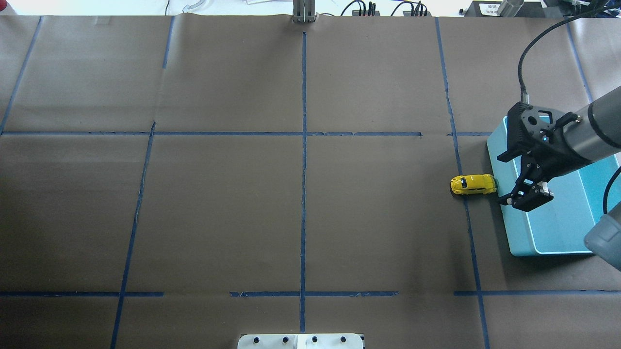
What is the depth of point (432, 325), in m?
0.736
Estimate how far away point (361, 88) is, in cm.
95.1
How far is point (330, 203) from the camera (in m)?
0.830
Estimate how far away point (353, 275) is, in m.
0.768
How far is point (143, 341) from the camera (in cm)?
71.7
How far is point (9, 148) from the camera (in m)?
0.866
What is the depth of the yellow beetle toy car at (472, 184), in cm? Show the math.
Opposite edges: (450, 184), (495, 184)
Physical size ≈ 10.5 cm
Apparent size = 495 - 450 = 45 px
Focal length ≈ 340 px
Distance from the camera = focal length × physical size / apparent size = 340 × 10.5 / 45 = 79.3 cm
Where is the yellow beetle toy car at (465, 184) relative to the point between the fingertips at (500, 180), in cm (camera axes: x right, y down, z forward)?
0.8, 1.2, 16.2
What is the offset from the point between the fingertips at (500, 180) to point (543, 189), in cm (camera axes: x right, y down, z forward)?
0.1, 1.1, -11.9
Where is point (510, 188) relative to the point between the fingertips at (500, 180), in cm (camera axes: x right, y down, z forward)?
9.6, 2.1, 13.3
